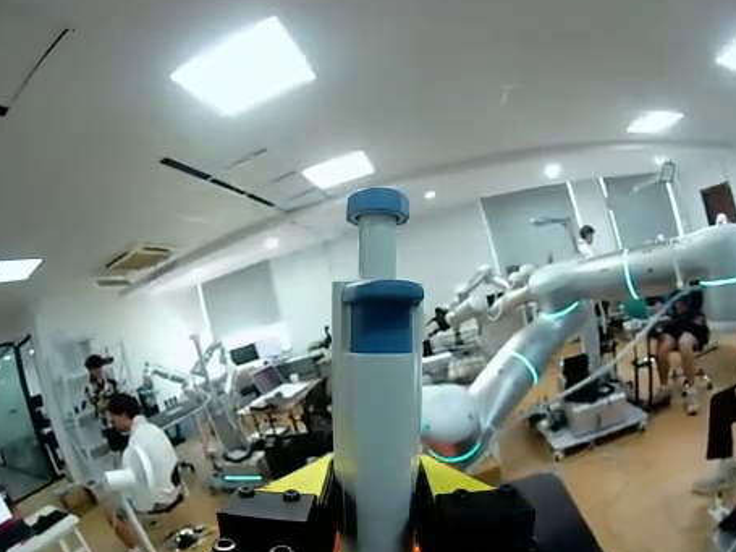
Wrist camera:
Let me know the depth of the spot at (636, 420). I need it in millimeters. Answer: 1695 millimeters
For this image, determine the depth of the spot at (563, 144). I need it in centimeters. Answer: 356.1 centimeters
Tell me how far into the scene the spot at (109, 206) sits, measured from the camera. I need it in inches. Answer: 85.9 inches
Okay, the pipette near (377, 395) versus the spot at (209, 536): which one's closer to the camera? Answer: the pipette near (377, 395)
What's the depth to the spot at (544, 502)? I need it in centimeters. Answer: 60.2 centimeters
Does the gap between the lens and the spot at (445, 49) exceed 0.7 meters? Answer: yes
